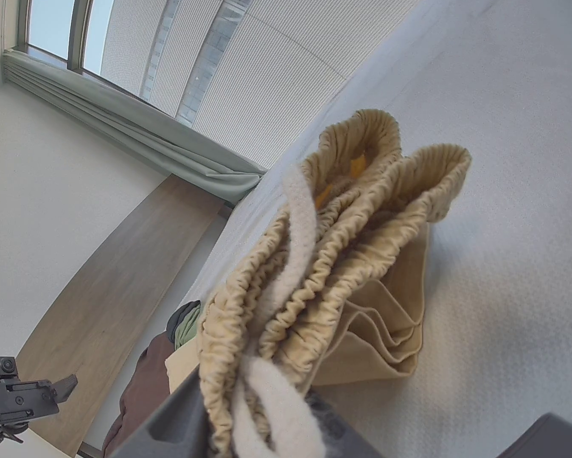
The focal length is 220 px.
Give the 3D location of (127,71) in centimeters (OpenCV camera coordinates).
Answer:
(-90.5, -99.9, 96.0)

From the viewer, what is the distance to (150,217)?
3.294ft

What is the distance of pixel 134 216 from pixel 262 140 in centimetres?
79.2

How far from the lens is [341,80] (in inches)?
36.30

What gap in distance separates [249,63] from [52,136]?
133.1 cm

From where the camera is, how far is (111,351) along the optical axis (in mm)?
595

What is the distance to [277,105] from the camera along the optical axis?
104.1 centimetres

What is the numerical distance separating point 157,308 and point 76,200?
2.434ft

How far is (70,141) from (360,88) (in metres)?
1.611

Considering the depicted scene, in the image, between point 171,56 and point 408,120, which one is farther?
point 171,56

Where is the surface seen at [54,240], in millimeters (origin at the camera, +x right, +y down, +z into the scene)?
(-1053, 30, 666)

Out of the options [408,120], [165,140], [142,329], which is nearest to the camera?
[408,120]

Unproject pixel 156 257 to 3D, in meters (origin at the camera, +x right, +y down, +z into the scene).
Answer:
(-0.607, 0.128, 0.918)

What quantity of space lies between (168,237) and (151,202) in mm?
244

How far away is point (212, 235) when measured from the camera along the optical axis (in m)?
1.175

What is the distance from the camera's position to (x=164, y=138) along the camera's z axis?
1.051 m

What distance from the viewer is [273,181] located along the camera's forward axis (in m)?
0.749

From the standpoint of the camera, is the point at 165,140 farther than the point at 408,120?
Yes

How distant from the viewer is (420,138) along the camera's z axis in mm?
174

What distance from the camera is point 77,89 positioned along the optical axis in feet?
2.790

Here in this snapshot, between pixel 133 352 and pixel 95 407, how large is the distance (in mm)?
268

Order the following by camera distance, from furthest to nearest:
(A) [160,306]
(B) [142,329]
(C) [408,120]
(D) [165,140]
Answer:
1. (D) [165,140]
2. (A) [160,306]
3. (B) [142,329]
4. (C) [408,120]
